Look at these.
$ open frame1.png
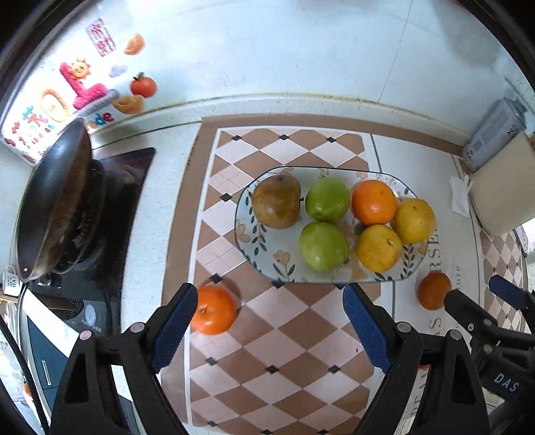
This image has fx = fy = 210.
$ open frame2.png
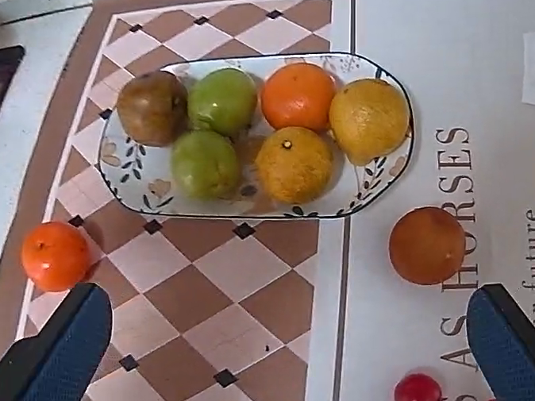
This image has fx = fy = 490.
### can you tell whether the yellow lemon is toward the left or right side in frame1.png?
right

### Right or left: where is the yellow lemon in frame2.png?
right

